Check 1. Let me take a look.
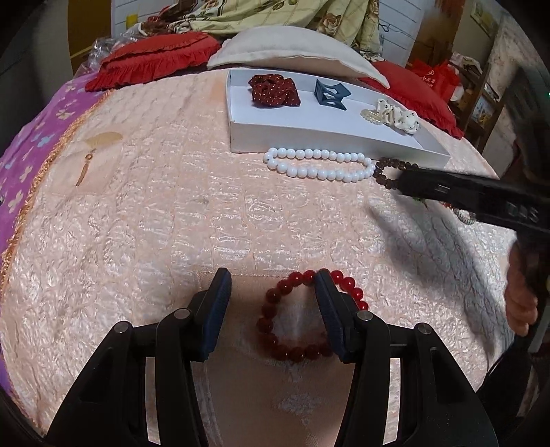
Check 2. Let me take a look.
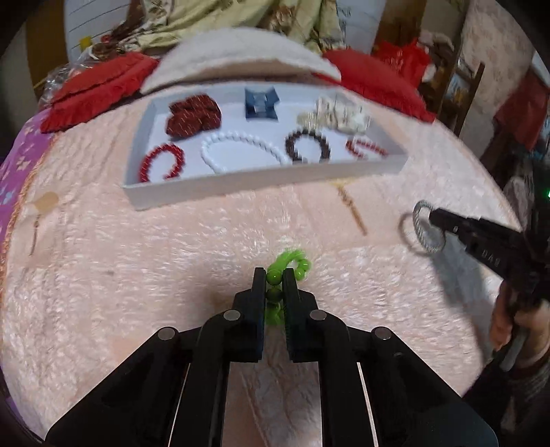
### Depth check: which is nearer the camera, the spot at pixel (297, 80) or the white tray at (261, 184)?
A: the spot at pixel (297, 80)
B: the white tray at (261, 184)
B

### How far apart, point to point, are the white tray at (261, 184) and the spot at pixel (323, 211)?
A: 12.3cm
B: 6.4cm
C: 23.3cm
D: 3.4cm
B

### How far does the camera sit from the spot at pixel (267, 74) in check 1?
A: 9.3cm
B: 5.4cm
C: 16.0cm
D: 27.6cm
D

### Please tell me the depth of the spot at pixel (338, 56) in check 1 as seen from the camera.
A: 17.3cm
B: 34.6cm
B

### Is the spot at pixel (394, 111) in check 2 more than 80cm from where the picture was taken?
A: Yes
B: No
B

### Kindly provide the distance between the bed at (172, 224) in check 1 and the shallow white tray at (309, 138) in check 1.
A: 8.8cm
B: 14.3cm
B

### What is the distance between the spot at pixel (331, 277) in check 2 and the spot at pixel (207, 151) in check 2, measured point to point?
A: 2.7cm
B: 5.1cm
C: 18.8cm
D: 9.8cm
C

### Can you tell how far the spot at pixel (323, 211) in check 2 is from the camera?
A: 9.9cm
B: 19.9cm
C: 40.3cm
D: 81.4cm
B

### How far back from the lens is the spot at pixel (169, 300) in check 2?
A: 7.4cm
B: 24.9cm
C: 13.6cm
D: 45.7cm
C

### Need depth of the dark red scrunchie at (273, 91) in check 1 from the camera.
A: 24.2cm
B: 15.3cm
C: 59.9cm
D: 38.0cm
A

